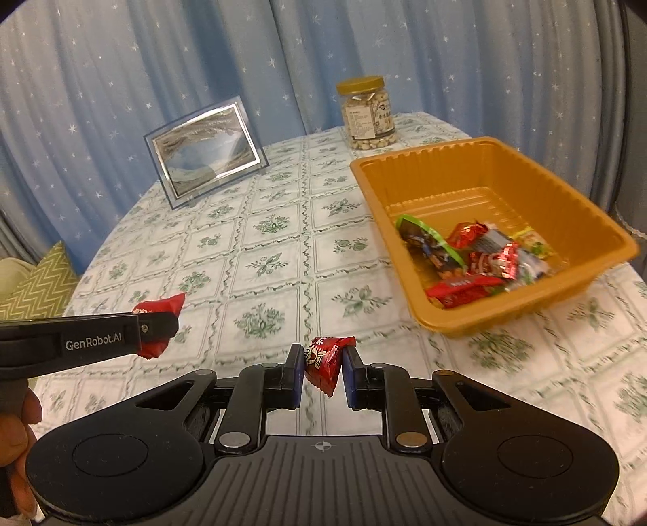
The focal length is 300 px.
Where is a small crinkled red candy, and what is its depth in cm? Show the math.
Pixel: (324, 351)
Edge pixels: (312, 384), (334, 337)
Apparent span = sqrt((334 - 312)^2 + (384 - 337)^2) = 52 px
True span: about 2.5 cm
Depth = focal length * true span / apparent span = 300 * 2.5 / 52 = 14.4 cm
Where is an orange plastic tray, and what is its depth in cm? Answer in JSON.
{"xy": [457, 181], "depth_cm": 36.5}
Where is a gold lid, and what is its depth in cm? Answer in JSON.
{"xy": [360, 84], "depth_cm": 46.9}
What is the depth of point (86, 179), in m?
0.756
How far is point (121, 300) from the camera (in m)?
0.385
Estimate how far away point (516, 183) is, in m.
0.302
